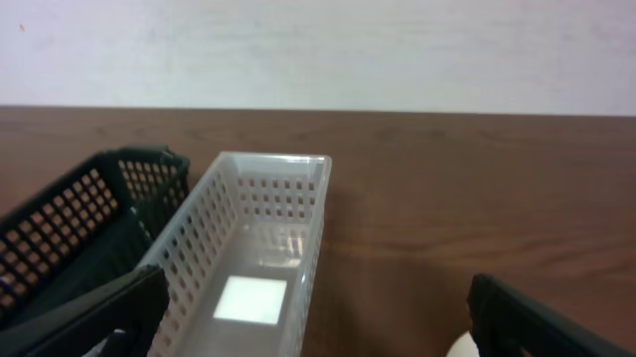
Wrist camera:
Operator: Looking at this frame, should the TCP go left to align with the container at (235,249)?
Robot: Yes
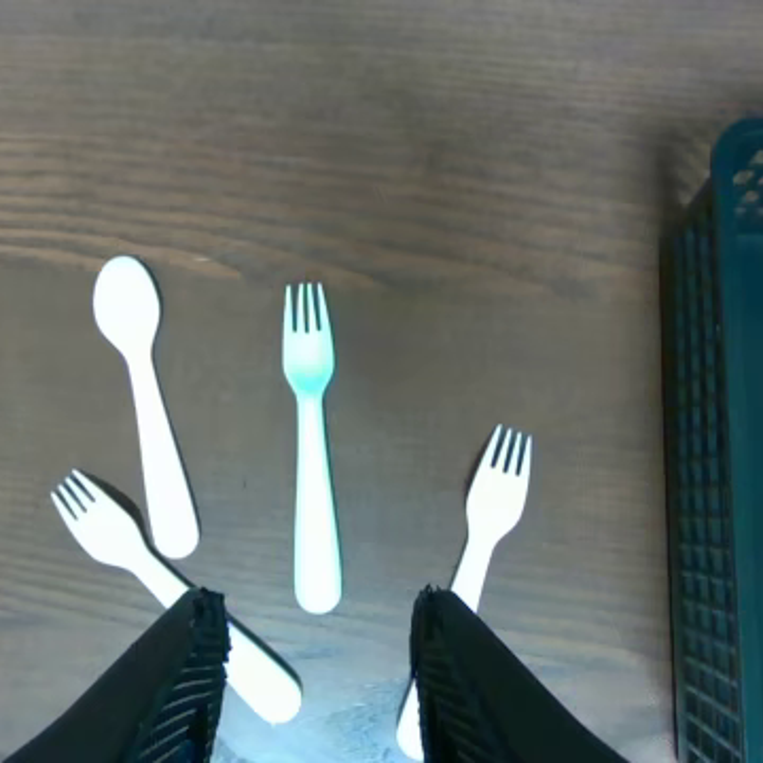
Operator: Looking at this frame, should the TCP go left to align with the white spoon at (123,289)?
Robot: Yes
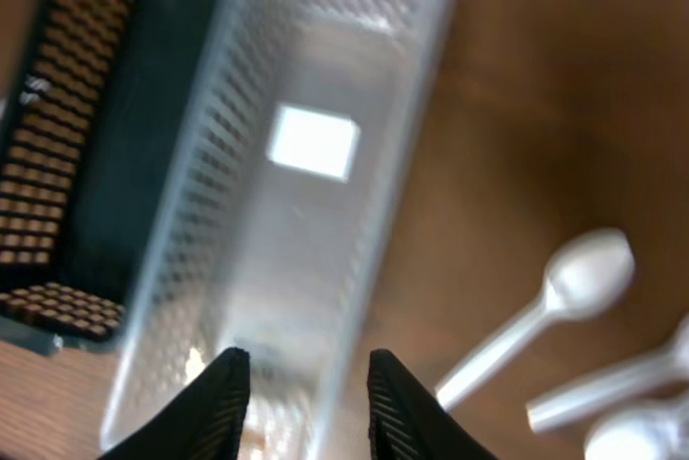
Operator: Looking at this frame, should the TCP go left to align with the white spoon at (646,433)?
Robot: No
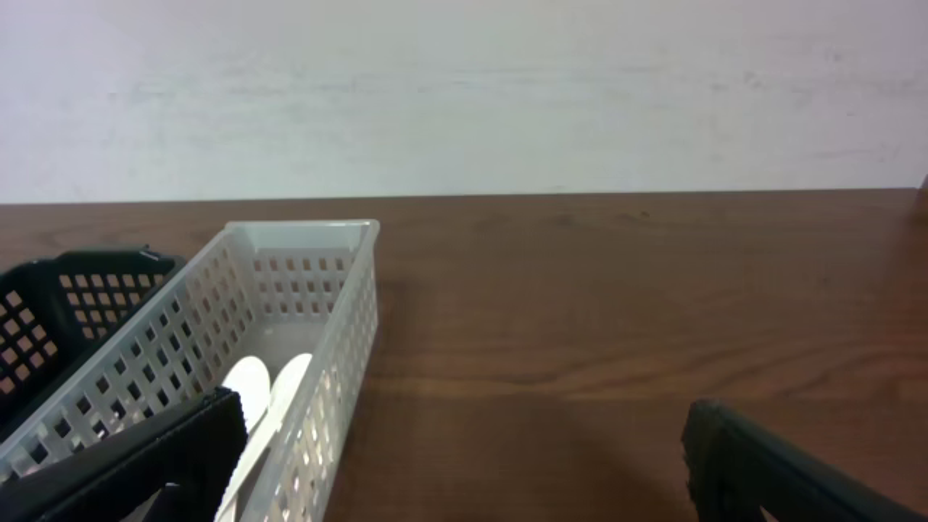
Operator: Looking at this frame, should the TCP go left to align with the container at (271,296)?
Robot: Yes
